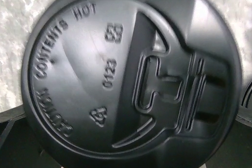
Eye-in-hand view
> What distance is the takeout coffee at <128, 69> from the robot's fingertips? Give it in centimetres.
8.2 cm
